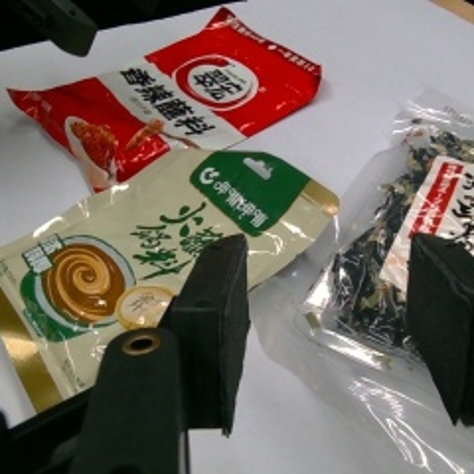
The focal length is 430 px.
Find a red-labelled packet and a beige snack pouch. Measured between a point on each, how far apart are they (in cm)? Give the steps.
Red-labelled packet: at (212, 87), depth ≈ 37.1 cm
Beige snack pouch: at (81, 281), depth ≈ 23.5 cm
Offset in the image plane ≈ 16.0 cm
Depth offset = 37.1 − 23.5 = 13.6 cm
Straight-line distance = √(offset in the image plane² + depth offset²) = √(16.0² + 13.6²) = 21.0 cm
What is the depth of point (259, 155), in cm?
27.3
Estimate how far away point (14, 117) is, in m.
0.35
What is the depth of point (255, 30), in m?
0.45
